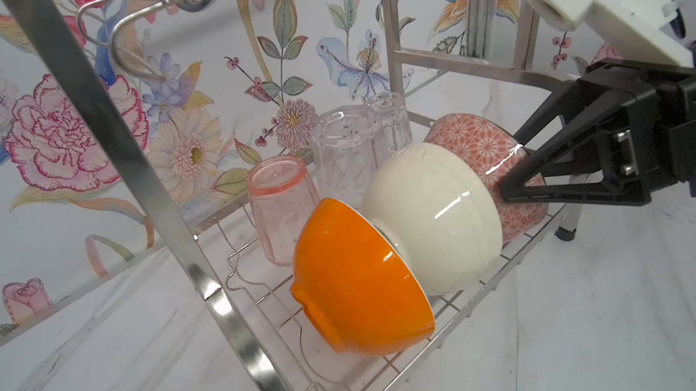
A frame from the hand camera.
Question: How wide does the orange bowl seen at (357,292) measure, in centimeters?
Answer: 10.0

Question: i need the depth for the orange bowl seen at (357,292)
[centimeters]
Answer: 20.7

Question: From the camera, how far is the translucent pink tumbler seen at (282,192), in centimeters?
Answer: 30.0

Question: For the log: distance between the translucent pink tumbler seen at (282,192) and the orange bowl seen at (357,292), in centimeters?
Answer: 12.7

